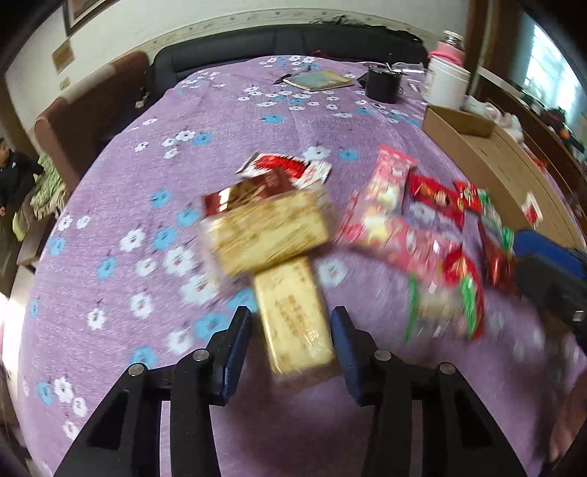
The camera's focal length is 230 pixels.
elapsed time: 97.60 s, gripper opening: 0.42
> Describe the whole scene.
A robot gripper reaches over a table covered with a flowered cloth, with a wrapped snack between its fingers. More packets and sweets in shiny wrappers lie nearby, along with an open cardboard box at the right. A dark cup and a few other items sit toward the far end of the table, with seating behind it.
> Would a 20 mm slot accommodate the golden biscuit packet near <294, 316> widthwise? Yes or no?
No.
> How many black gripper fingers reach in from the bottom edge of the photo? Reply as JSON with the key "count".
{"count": 2}
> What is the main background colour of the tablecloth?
Light purple
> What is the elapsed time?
97.60 s
